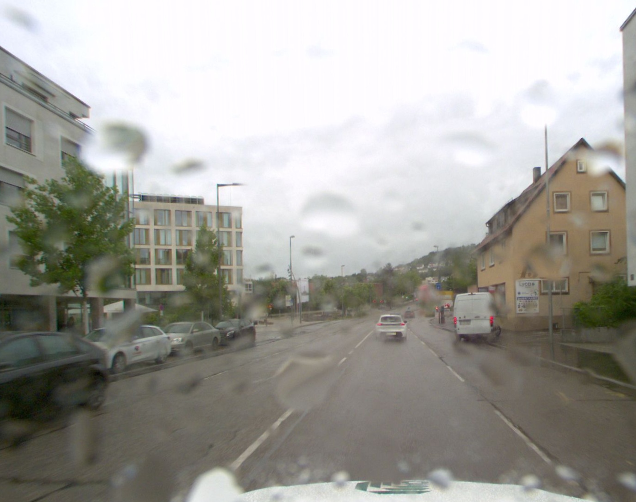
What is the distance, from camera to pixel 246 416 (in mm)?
6747

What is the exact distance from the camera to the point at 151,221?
8064 cm

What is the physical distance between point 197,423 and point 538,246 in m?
27.5

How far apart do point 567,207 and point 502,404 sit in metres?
26.5

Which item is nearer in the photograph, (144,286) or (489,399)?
(489,399)

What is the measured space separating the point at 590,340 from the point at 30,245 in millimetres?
25140

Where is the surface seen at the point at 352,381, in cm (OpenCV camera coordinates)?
(79, 281, 954)

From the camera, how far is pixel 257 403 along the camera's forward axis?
7733 mm

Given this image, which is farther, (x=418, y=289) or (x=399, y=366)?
(x=418, y=289)

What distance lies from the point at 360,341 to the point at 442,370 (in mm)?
12326

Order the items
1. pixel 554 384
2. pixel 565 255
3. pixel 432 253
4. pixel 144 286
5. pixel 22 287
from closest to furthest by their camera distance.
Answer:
pixel 554 384, pixel 22 287, pixel 565 255, pixel 432 253, pixel 144 286

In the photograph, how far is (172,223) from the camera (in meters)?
81.3

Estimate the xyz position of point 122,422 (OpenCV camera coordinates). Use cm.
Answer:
(-291, 258, 706)

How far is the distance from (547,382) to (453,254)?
50.1m

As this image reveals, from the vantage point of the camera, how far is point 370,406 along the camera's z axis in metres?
6.91

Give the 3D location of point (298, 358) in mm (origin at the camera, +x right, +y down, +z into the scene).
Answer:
(-599, 3719, 15648)

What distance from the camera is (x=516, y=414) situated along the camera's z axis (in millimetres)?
5988

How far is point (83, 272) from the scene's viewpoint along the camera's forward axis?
2220 cm

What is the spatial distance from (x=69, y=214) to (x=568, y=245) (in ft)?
91.7

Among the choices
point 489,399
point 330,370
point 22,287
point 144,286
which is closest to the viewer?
point 489,399

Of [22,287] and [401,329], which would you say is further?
[22,287]

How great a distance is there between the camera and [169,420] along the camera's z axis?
6.86m

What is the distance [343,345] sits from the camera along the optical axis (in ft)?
66.0
